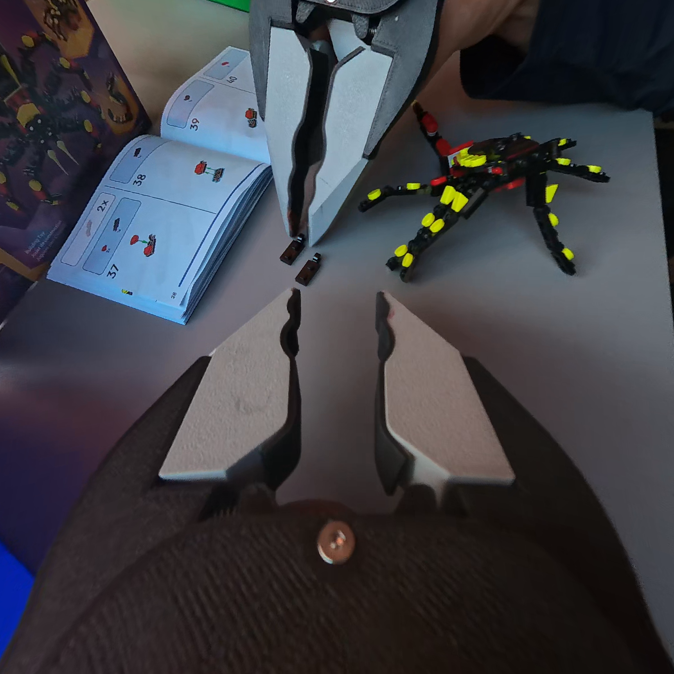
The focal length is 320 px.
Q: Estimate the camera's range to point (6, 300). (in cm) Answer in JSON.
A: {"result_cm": 18.9}
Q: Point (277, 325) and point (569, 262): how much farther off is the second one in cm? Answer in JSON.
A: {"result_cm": 7.5}
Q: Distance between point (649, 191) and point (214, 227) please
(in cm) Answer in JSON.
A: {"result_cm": 29.4}
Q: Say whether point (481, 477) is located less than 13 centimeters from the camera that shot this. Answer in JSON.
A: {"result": true}
